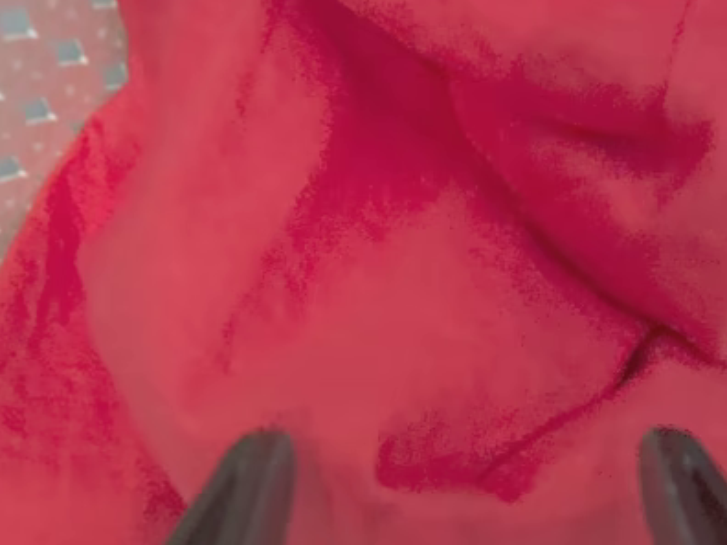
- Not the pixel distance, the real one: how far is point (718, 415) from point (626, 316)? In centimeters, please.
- 2.1 cm.
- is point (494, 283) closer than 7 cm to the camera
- No.
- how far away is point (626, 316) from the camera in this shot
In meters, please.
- 0.137 m.
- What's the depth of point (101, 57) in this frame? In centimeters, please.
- 20.6 cm.
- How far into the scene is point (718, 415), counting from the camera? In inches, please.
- 5.0 in.
